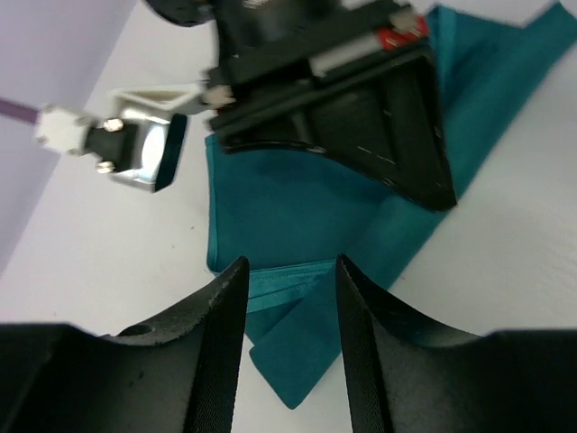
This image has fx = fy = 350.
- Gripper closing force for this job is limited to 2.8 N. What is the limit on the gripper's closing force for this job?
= The closing force is limited to 2.8 N.
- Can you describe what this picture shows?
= A black robot arm reaches over a dark teal cloth lying on a pale surface, with two black gripper fingers in the foreground.
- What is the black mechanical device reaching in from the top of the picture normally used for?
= gripping and moving things
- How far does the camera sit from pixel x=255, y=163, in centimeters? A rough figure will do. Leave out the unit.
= 29
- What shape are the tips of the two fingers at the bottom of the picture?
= They taper to narrow points.
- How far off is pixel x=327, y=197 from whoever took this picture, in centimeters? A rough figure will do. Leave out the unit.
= 24
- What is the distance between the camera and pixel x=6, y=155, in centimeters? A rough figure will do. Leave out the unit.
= 50
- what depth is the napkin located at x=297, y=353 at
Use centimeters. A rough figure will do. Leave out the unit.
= 21
